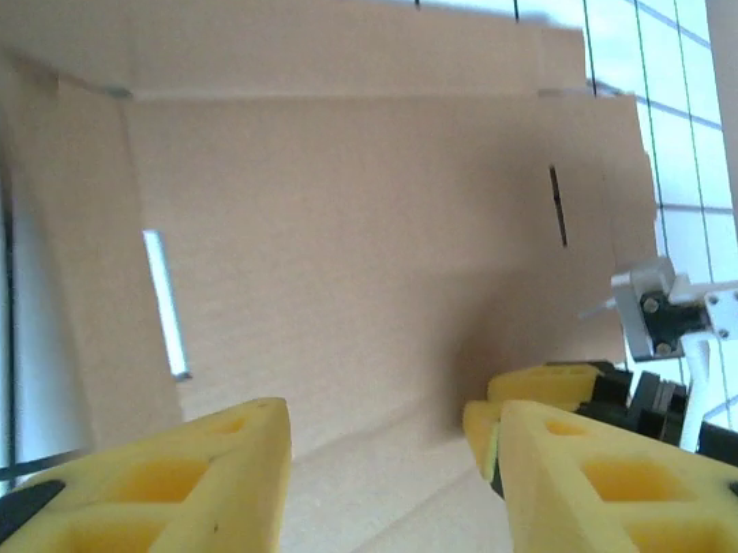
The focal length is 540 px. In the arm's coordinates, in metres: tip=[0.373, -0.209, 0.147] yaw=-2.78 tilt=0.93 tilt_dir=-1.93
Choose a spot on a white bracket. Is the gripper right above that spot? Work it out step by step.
White bracket: pixel (730, 313)
Going straight down, the gripper lands at: (138, 374)
Error right in the picture: about 0.173 m
Error up in the picture: about 0.022 m
Picture right, in the arm's axes = (cos(yaw), sin(yaw)) = (cos(-2.78), sin(-2.78)) = (-0.935, -0.354)
Picture up, in the arm's axes = (-sin(yaw), cos(yaw)) = (0.354, -0.935)
Move = error right * picture right + error up * picture up = 0.173 * (-0.935, -0.354) + 0.022 * (0.354, -0.935) = (-0.154, -0.082) m
Target = tip + move = (0.373, -0.209) + (-0.154, -0.082) = (0.219, -0.291) m
Length of the move = sqrt((-0.154)^2 + (-0.082)^2) = 0.174 m
Lined up (within 0.02 m)? 0.174 >= 0.02, so no
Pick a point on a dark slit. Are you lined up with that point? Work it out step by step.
Dark slit: pixel (558, 205)
Going straight down, the gripper lands at: (138, 374)
Error right in the picture: about 0.278 m
Error up in the picture: about 0.104 m
Picture right, in the arm's axes = (cos(yaw), sin(yaw)) = (cos(-2.78), sin(-2.78)) = (-0.935, -0.354)
Picture up, in the arm's axes = (-sin(yaw), cos(yaw)) = (0.354, -0.935)
Move = error right * picture right + error up * picture up = 0.278 * (-0.935, -0.354) + 0.104 * (0.354, -0.935) = (-0.223, -0.196) m
Target = tip + move = (0.373, -0.209) + (-0.223, -0.196) = (0.150, -0.405) m
Length of the move = sqrt((-0.223)^2 + (-0.196)^2) = 0.297 m
Lined up (within 0.02 m)? 0.297 >= 0.02, so no
